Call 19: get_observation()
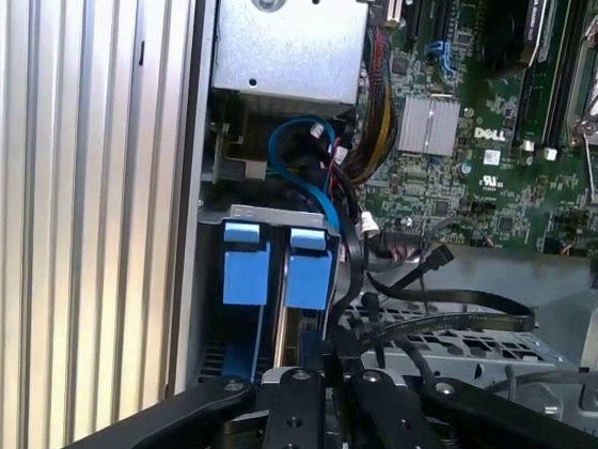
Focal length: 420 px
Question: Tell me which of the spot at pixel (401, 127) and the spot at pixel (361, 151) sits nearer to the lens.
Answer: spot at pixel (361, 151)

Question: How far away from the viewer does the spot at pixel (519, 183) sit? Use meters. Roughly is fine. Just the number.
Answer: 0.35

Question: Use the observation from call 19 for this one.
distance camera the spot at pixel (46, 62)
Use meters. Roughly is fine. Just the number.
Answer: 0.32

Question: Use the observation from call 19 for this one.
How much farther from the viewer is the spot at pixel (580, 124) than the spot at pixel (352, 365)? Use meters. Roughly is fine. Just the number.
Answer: 0.20

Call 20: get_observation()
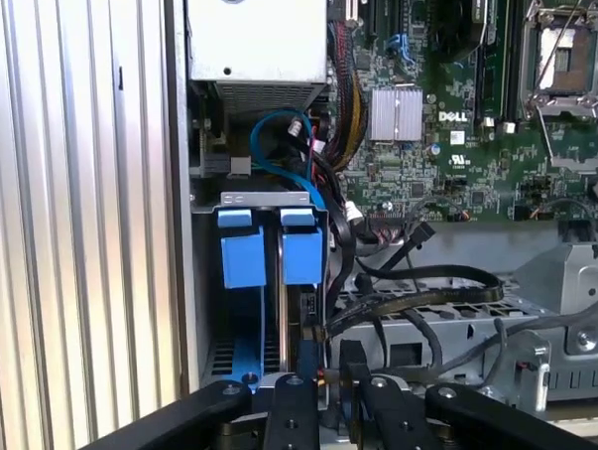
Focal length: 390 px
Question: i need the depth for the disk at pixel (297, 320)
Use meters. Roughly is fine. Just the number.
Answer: 0.21

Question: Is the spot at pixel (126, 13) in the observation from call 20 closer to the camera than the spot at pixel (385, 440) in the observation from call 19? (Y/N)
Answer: N.

